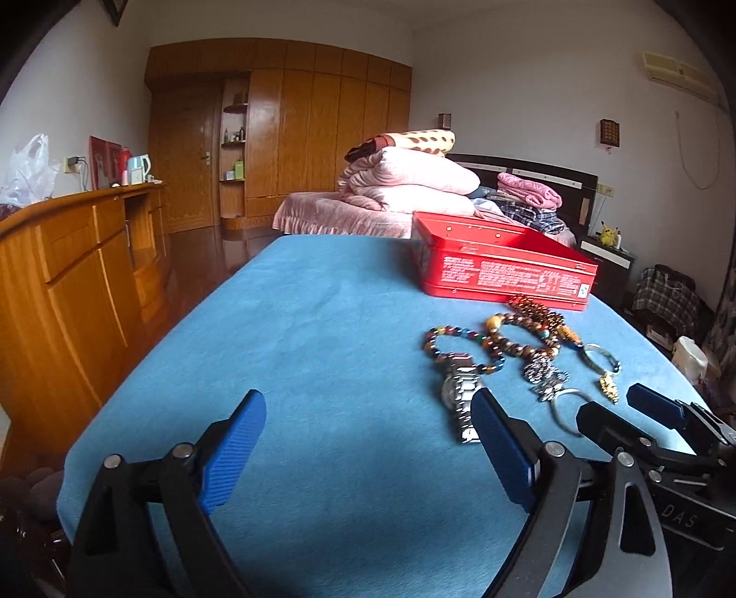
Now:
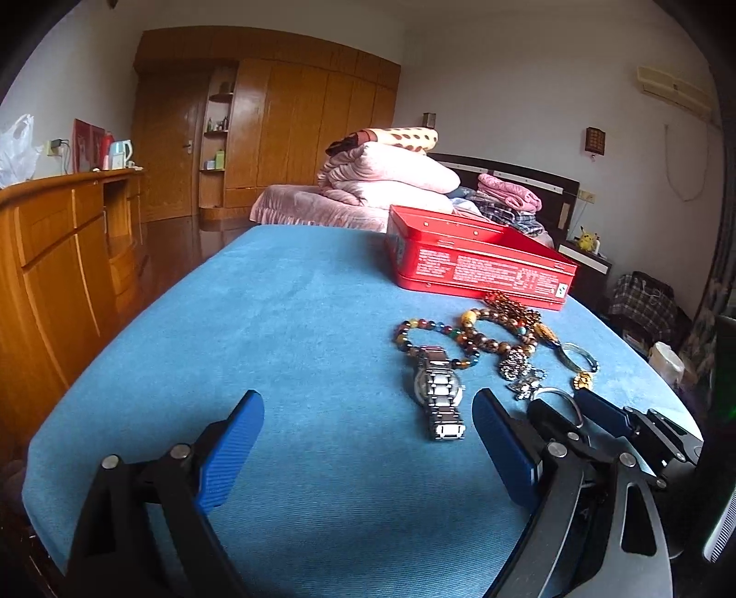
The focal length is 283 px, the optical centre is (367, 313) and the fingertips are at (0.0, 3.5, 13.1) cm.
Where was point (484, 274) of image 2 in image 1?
[507, 278]
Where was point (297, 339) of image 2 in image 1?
[328, 350]
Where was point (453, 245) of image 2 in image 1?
[476, 251]
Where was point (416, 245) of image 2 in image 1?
[440, 253]
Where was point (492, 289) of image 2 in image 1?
[516, 292]
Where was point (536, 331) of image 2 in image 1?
[559, 333]
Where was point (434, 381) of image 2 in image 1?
[462, 387]
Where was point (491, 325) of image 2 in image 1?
[516, 329]
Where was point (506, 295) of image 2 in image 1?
[530, 298]
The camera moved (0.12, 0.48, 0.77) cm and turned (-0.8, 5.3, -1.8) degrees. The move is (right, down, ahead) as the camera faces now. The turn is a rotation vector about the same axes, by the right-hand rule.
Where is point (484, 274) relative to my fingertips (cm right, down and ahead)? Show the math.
Match in image 1: (507, 278)
Lens distortion: small
Corrected for the turn = (507, 278) rotated by (0.8, -5.3, 1.8) degrees = (477, 279)
Shift in x = 477 - 484 = -7 px, too small to triangulate
Estimated depth ~ 30.7 cm
Right of the camera ~ 13.5 cm
Down from the camera ~ -4.5 cm
Offset = (right, down, depth) - fingertips = (13.5, -4.5, 30.7) - (0.0, 3.5, 13.1) = (13.5, -8.0, 17.6) cm
Is that point where the fingertips would close? no
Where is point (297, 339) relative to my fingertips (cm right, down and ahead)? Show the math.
Match in image 1: (328, 350)
Lens distortion: small
Corrected for the turn = (328, 350) rotated by (0.8, -5.3, 1.8) degrees = (300, 345)
Shift in y = 345 - 339 = 6 px, too small to triangulate
Estimated depth ~ 20.4 cm
Right of the camera ~ -5.2 cm
Down from the camera ~ 1.9 cm
Offset = (right, down, depth) - fingertips = (-5.2, 1.9, 20.4) - (0.0, 3.5, 13.1) = (-5.2, -1.6, 7.3) cm
Is that point where the fingertips would close? no
